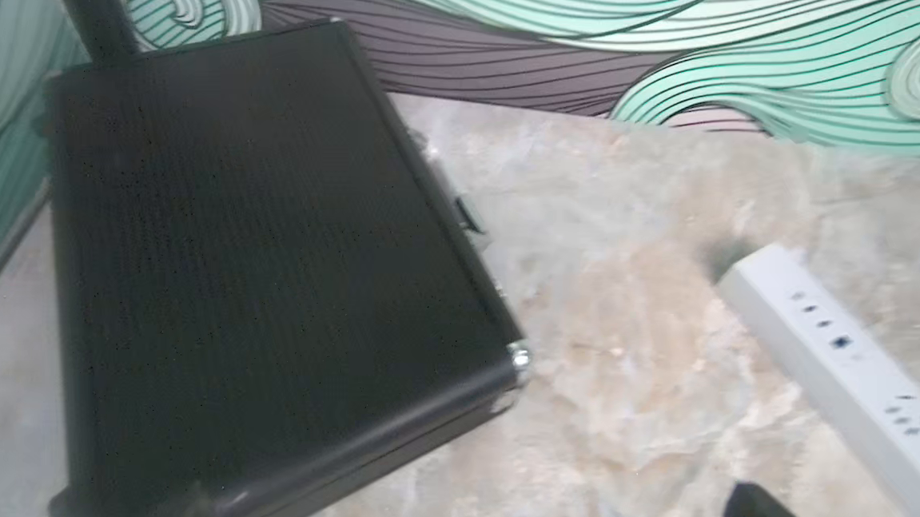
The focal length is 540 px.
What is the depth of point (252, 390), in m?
0.253
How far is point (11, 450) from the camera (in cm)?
27.9
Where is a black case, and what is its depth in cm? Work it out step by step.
Position in the image: (248, 250)
Edge pixels: (60, 327), (476, 250)
Apparent size = √((476 − 60)² + (327 − 250)²) = 423 px
Physical size ≈ 21.2 cm
Depth = focal length × physical size / apparent size = 540 × 21.2 / 423 = 27.1 cm
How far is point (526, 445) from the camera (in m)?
0.311
